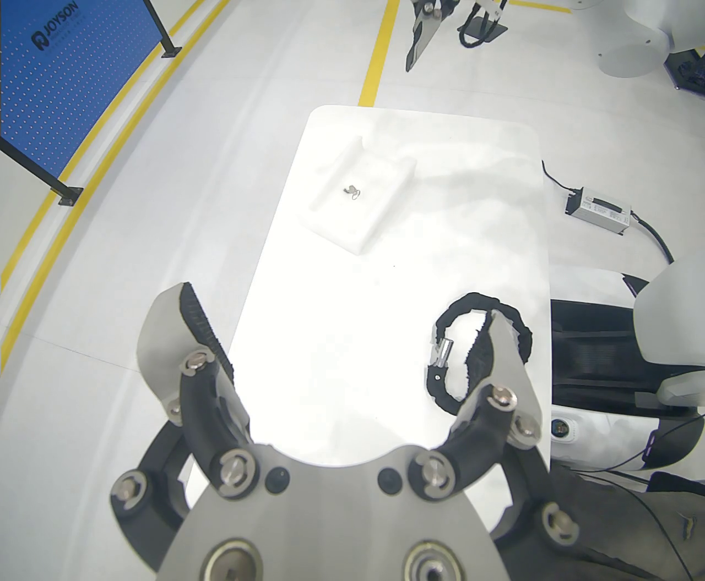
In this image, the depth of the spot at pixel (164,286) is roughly 50.2 in.
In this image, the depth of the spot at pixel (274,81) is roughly 69.3 in.
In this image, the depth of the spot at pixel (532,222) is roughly 21.8 in.
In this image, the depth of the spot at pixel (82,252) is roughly 55.3 in.
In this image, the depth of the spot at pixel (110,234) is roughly 56.2 in.
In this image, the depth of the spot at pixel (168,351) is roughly 3.4 in.
